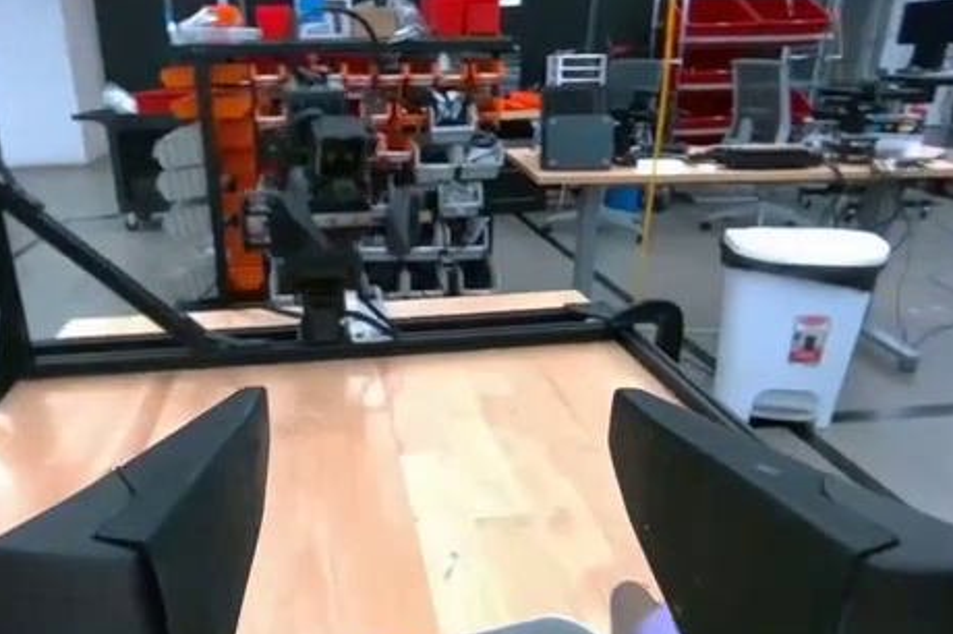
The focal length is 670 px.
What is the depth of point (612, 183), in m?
2.226
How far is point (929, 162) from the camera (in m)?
2.317
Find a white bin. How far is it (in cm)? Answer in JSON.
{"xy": [802, 270], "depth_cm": 192.4}
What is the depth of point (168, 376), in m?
0.765
